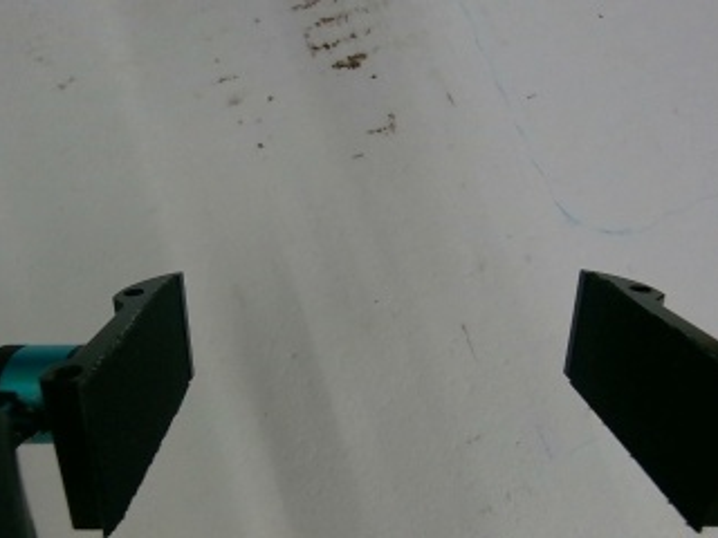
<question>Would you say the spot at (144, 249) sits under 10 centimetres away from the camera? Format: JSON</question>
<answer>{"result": false}</answer>
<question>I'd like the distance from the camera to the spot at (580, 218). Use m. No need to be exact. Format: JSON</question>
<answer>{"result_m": 0.23}</answer>
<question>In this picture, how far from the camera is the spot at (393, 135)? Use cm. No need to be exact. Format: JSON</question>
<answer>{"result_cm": 21}</answer>
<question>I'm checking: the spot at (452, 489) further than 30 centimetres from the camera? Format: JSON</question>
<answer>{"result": false}</answer>
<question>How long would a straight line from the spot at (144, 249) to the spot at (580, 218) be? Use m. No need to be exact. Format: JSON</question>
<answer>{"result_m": 0.19}</answer>
